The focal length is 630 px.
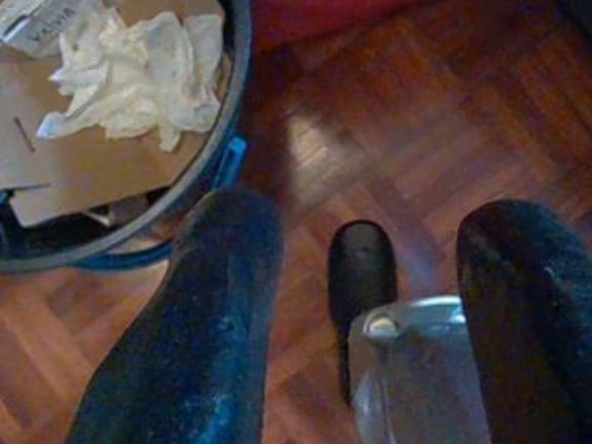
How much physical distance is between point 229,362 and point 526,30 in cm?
66.5

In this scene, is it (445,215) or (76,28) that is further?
(445,215)

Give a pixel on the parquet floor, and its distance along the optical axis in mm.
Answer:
(476,85), 646 mm

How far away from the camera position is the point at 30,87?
53.3 centimetres

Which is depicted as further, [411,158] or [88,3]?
[411,158]

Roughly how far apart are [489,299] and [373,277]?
544mm

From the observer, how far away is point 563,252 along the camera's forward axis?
0.077 m

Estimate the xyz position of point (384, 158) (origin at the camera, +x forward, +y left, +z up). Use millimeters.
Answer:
(655, -93, 67)

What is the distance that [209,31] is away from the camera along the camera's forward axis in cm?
44.6

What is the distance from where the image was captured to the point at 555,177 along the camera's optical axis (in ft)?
2.108

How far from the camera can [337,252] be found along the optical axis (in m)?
0.649

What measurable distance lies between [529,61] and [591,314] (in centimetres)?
64.0

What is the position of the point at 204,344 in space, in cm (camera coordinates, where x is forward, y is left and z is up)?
(6.4, 0.9, -1.2)

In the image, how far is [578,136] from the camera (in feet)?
2.100

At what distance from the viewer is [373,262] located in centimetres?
63.2

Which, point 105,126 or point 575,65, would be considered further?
point 575,65

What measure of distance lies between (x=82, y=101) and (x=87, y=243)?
181 millimetres

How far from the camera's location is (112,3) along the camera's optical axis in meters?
0.541
